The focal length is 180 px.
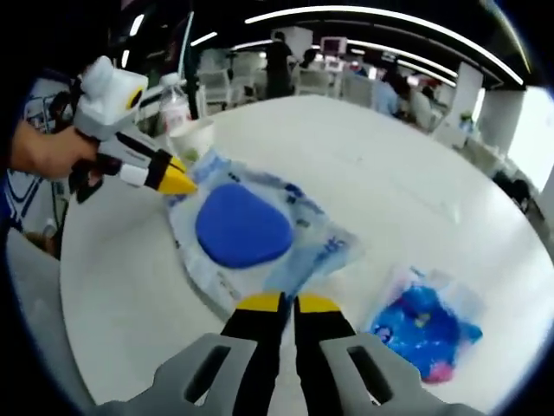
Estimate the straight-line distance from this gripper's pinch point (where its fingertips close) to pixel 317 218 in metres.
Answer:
0.057

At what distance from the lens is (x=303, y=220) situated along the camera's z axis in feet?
0.513

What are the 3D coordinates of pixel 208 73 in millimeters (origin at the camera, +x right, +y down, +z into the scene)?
(-1096, -1948, 1878)

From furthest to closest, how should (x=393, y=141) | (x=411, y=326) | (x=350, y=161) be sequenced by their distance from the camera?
(x=393, y=141)
(x=350, y=161)
(x=411, y=326)

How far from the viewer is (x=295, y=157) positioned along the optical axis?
32.8 cm

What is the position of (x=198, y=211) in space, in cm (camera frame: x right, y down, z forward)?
(-9.5, 0.1, 18.6)

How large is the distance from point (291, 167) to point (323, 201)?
3.61 inches

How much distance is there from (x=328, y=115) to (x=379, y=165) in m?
0.320

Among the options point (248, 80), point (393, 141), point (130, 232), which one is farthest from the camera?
point (248, 80)

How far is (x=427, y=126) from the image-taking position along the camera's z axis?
4.424 feet

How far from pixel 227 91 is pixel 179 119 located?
96.88 inches

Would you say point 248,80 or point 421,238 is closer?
point 421,238

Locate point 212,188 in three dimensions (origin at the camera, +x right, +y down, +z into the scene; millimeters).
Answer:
(-87, -27, 204)

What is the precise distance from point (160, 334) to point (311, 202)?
0.638ft

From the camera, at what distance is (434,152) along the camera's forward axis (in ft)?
1.489

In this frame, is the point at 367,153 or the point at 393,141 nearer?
the point at 367,153

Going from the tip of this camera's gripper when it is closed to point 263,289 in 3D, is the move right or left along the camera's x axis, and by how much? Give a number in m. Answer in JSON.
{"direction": "left", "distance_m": 0.028}

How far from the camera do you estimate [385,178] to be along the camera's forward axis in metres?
0.298

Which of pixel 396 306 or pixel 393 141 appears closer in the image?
pixel 396 306

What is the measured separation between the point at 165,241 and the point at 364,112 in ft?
2.739

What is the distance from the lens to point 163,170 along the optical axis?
160 mm

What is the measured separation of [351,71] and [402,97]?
1.596 meters

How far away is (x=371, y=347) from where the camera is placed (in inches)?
1.94

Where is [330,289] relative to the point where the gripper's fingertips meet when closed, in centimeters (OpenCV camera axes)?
(3.1, 2.0, 3.3)

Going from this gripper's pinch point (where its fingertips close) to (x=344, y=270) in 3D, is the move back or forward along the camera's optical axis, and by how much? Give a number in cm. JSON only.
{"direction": "forward", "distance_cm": 4.7}

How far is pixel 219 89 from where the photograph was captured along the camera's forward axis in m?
2.077

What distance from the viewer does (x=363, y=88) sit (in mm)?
1461
